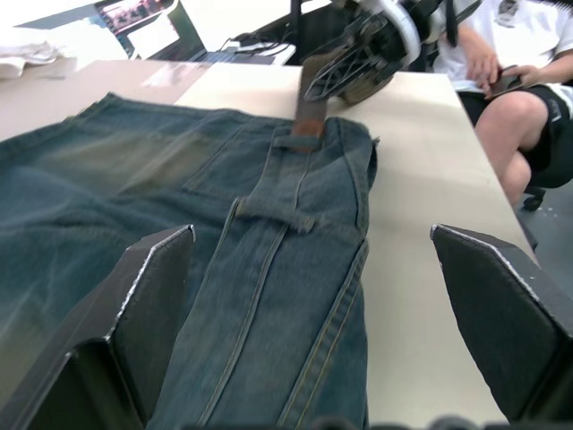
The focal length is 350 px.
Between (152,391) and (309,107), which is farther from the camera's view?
(309,107)

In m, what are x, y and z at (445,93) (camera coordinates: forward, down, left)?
(0.497, -0.161, -0.232)

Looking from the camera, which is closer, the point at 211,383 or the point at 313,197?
the point at 211,383

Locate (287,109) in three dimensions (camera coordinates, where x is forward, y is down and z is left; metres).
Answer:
(0.468, -0.129, -0.007)

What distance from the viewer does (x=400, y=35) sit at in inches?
12.49

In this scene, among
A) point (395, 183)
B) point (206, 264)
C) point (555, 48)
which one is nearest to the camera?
point (206, 264)

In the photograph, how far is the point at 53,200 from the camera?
300mm

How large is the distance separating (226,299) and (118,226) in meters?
0.117

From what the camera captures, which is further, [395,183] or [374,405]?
[395,183]

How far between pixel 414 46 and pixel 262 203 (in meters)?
0.210

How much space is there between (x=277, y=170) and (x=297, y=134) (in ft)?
0.205

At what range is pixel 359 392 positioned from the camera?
0.583 feet

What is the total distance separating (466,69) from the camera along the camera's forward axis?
3.326ft

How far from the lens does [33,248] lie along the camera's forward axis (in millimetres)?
251

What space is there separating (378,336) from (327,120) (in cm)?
24.9

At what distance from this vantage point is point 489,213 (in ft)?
0.966

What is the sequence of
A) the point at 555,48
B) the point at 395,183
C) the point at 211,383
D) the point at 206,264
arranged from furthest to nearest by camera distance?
the point at 555,48
the point at 395,183
the point at 206,264
the point at 211,383

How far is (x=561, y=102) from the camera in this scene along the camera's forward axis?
0.883m

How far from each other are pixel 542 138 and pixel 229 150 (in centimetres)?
90.1

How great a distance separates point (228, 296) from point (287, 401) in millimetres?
71

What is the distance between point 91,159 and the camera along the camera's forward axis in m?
0.369

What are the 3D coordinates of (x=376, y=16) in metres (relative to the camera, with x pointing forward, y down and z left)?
(0.319, -0.173, -0.086)

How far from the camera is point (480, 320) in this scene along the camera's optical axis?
0.078 metres
